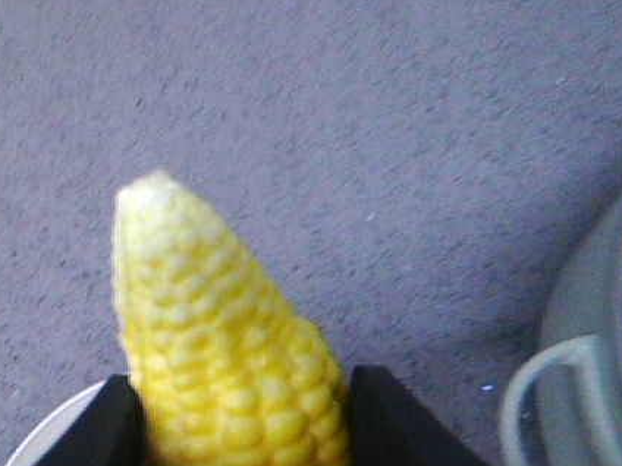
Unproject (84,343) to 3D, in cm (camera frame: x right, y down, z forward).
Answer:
(-12.8, 6.3, 40.4)

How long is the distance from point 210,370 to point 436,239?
12.36 inches

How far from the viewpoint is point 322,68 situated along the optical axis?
0.462 metres

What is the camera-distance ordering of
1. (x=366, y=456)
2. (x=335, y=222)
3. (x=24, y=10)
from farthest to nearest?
(x=24, y=10) → (x=335, y=222) → (x=366, y=456)

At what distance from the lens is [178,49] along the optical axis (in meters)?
0.481

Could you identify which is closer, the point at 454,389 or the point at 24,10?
the point at 454,389

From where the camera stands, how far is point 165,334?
0.351 ft

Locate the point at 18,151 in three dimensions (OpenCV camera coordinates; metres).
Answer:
(-0.189, -0.053, 0.461)

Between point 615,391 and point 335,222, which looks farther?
point 335,222

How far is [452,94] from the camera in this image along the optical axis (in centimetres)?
44.4

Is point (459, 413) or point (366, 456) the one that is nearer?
point (366, 456)

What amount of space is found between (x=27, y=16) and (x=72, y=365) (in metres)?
0.261

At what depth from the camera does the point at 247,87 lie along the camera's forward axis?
18.21 inches

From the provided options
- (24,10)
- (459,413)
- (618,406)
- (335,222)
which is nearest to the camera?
(618,406)

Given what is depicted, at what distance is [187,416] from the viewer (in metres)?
0.108

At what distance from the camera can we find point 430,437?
0.095 meters

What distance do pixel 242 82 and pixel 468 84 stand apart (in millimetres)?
138

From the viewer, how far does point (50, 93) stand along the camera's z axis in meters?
0.477

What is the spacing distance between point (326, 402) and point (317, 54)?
380 mm

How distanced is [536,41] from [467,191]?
107 mm

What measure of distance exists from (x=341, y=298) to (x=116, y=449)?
0.313 m

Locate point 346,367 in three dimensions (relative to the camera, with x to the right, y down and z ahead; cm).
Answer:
(1.9, 7.1, 38.6)

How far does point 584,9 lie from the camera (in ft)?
1.502
